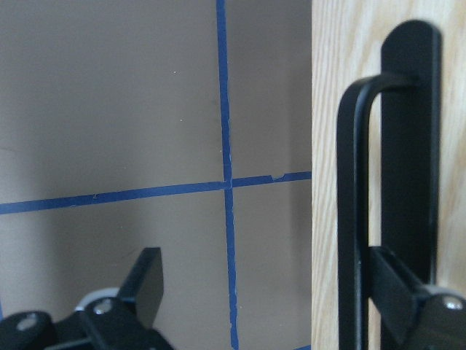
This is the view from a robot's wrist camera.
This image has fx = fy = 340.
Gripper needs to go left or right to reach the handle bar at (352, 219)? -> Right
